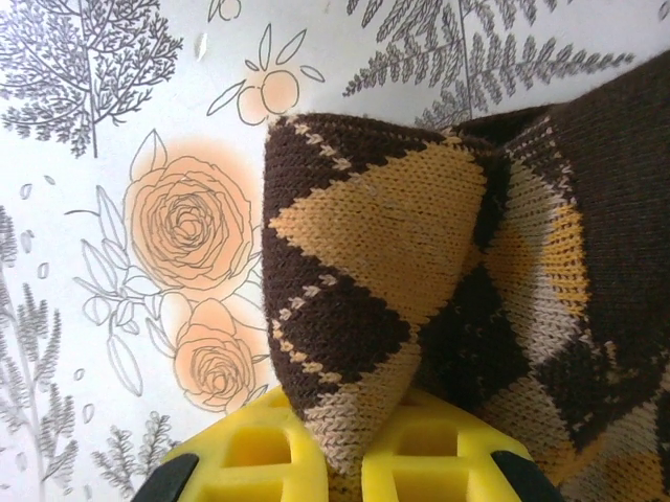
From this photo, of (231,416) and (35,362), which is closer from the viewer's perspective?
(231,416)

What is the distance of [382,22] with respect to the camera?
94mm

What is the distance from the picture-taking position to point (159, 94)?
0.11 metres

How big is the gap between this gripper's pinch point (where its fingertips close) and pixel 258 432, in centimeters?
2.8

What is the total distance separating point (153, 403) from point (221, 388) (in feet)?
0.08

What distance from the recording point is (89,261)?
0.12m

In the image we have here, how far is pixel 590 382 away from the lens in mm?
71

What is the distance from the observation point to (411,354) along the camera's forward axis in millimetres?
72

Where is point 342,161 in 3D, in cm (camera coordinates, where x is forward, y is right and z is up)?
(6.9, 0.1, 1.5)

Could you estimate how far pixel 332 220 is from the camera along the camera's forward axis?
68 mm

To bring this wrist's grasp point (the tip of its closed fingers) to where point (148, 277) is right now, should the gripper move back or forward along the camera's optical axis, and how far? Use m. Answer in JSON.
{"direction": "forward", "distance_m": 0.025}

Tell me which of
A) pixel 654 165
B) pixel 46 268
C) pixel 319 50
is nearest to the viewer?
pixel 654 165

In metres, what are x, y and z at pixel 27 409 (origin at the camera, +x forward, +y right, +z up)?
(0.136, -0.105, -0.054)

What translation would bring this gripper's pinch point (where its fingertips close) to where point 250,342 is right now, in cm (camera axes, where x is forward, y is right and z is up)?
(2.1, -2.6, 1.0)

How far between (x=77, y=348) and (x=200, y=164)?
0.07 m

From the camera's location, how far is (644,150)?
68mm

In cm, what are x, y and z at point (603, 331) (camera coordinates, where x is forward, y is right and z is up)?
(7.0, 4.6, -1.4)

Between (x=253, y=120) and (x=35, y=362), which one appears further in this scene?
(x=35, y=362)

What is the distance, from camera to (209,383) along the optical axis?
119mm

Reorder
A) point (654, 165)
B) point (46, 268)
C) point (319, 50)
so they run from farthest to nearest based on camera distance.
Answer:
point (46, 268), point (319, 50), point (654, 165)

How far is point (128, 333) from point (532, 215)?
11.5cm

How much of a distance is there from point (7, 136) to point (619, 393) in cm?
16.9

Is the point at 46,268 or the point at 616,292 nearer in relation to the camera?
the point at 616,292

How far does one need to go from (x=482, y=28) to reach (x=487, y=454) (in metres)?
0.09

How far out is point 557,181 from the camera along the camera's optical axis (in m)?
0.07

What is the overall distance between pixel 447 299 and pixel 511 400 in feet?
0.07

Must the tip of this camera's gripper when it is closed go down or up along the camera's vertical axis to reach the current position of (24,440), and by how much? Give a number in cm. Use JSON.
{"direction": "down", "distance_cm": 3.0}
